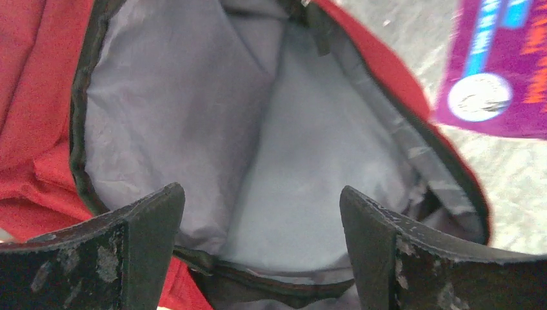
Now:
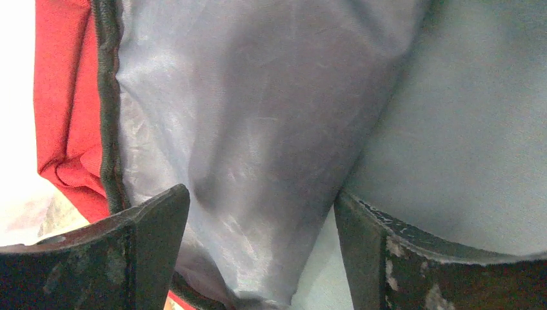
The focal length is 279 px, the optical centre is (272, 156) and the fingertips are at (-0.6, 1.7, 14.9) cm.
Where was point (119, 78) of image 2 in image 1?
[89, 92]
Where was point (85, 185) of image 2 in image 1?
[20, 193]
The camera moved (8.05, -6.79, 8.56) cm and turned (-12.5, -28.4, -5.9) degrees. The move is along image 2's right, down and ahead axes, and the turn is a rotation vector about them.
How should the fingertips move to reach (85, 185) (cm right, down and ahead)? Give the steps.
In image 1: (20, 193)
Lens distortion: small
Without the rotation = (20, 193) rotated by (12.5, 28.4, 5.9) degrees = (205, 115)
Shift in x = 205 - 85 = 120 px
Pixels from centre = 205 - 272 = -67 px
Depth = (focal length × move right - pixels from centre × move ahead) / shift = (279 × 8.05 - (-67) × 8.56) / 120 = (2245.95 - (-573.52)) / 120 = 2819.47 / 120 = 23.5 cm
Right of the camera ≈ -16.0 cm
Down from the camera ≈ 2.4 cm
Offset = (right, down, depth) - fingertips = (-16.0, 2.4, 23.5) - (-0.6, 1.7, 14.9) = (-15.4, 0.7, 8.6) cm
Is that point where the fingertips would close? no
